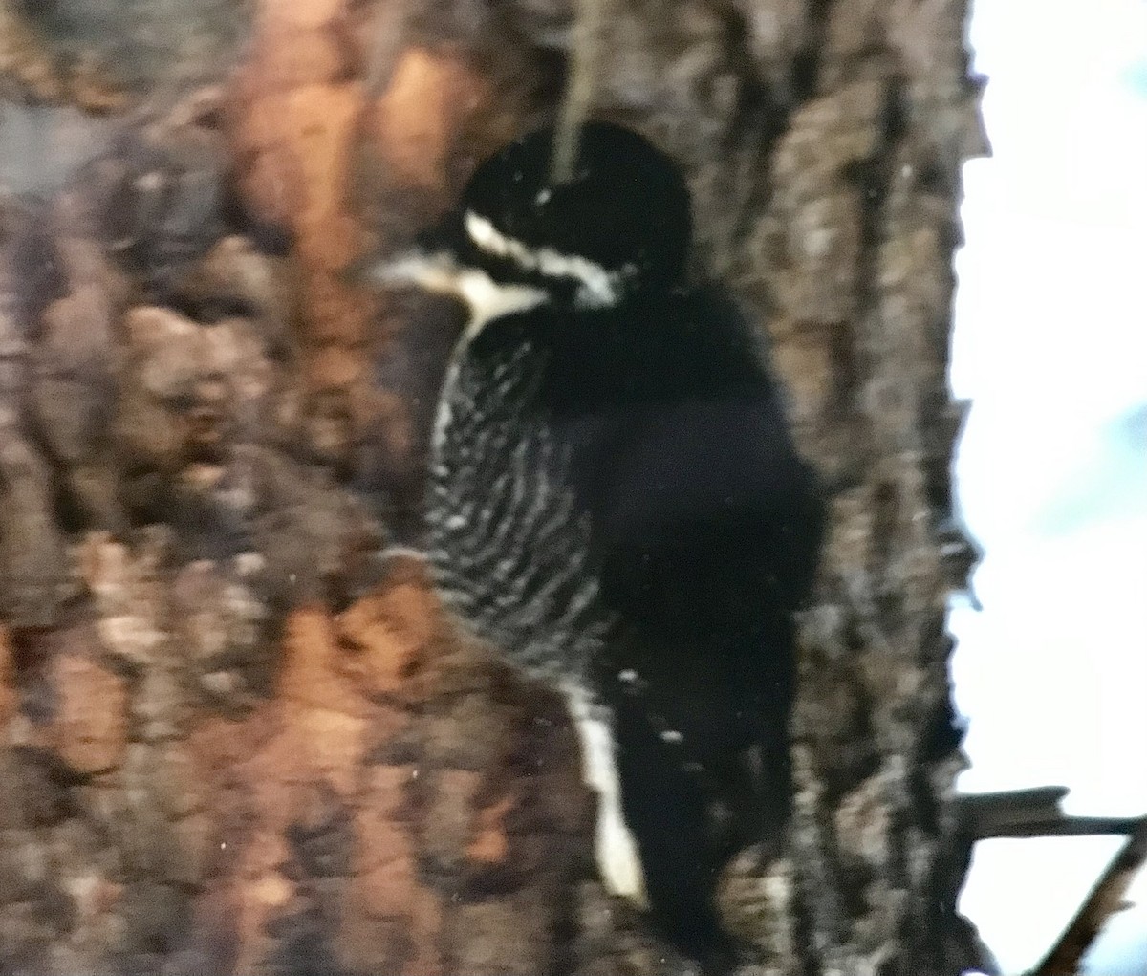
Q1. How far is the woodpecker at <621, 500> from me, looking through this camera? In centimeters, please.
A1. About 45.3 centimeters.

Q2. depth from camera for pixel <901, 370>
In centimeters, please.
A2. About 48.9 centimeters.

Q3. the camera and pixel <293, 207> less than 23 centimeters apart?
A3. No.

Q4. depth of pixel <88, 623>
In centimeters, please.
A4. About 48.6 centimeters.

